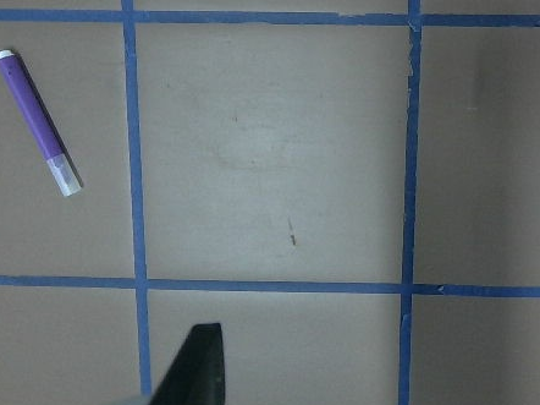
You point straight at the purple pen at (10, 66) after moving 299 millimeters left and 74 millimeters up.
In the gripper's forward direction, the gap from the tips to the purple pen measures 322 millimeters.
